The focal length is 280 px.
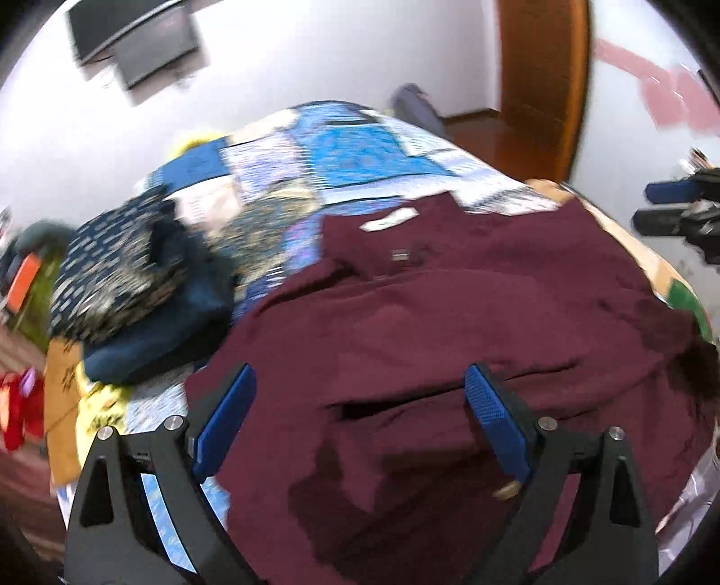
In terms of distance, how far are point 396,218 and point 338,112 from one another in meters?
0.479

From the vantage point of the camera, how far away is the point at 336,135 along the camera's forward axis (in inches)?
20.81

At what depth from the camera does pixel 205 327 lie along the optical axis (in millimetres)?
300

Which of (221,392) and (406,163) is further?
(406,163)

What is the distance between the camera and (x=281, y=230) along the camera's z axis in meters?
0.387

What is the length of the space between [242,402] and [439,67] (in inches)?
78.90

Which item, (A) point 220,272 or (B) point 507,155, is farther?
(B) point 507,155

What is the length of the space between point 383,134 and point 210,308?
518 mm

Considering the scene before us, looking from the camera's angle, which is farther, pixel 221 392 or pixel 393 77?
pixel 393 77

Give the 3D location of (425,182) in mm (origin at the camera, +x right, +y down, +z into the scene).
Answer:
(107, -180, 432)

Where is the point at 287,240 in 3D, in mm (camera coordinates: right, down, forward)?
(-102, -69, 370)

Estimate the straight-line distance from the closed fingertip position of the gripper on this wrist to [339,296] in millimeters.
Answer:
154

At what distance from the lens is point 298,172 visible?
0.491 metres

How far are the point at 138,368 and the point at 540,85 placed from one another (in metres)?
2.289

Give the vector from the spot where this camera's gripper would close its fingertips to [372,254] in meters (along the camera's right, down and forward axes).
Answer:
(0.012, -0.071, 0.157)

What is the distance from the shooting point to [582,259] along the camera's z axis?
23.7 centimetres

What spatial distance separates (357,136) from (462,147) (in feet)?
4.011

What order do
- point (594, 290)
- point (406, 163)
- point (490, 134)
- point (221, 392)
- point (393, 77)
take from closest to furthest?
point (221, 392) < point (594, 290) < point (406, 163) < point (393, 77) < point (490, 134)

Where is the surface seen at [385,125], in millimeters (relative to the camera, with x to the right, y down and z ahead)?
(60, -397, 584)

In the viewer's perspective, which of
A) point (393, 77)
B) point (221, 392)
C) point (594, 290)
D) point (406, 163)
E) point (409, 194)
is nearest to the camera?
point (221, 392)

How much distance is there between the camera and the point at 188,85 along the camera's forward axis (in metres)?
0.828

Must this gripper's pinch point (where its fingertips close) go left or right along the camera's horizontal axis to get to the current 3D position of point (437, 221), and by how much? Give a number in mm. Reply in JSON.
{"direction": "right", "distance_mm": 94}

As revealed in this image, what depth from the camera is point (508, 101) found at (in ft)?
4.956

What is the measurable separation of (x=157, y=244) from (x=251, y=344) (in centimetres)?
15.8

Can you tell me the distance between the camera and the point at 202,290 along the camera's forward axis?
297 mm

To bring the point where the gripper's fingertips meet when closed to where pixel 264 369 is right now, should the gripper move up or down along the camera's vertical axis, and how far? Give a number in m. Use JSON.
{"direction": "down", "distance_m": 0.040}

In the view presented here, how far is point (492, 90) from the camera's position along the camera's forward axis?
156.4cm
